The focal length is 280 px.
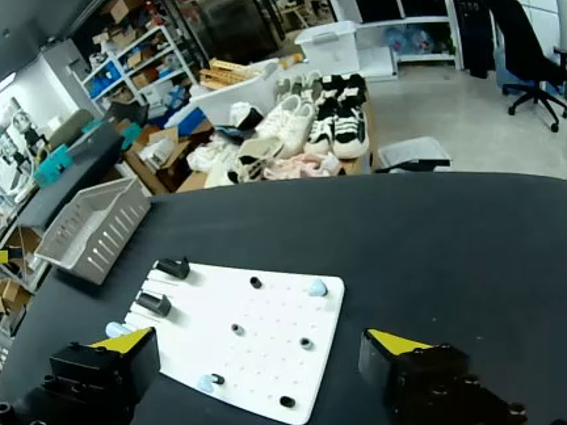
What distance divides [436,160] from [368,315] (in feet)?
4.022

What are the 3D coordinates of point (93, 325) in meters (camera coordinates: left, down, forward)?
(0.326, 0.193, 0.366)

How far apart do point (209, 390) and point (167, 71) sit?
397.9 cm

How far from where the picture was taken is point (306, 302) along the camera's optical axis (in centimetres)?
28.1

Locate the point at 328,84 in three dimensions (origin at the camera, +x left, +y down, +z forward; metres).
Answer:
(-0.199, -0.544, 1.079)

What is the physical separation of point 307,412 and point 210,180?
0.912 metres

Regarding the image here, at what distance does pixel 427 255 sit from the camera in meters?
0.276

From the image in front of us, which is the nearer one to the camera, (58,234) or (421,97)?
(58,234)

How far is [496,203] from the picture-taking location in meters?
0.281

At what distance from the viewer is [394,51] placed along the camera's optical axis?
2441 millimetres

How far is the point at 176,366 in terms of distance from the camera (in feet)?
0.880

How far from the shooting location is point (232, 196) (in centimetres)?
47.8

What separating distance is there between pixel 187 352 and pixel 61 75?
550.3 cm

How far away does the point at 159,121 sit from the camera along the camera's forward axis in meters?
3.350

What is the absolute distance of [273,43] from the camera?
387.0 centimetres

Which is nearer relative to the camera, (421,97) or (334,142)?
(334,142)

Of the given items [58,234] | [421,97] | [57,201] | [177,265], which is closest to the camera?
[177,265]

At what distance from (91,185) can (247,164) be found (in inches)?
38.19

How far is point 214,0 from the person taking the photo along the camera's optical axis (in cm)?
297.5

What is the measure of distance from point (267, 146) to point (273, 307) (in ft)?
2.291

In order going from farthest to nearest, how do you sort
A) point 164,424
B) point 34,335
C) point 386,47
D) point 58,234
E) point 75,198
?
1. point 386,47
2. point 75,198
3. point 58,234
4. point 34,335
5. point 164,424

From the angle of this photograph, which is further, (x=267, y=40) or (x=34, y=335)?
(x=267, y=40)

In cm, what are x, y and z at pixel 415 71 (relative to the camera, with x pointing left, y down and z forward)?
(-140.9, -149.7, 241.5)
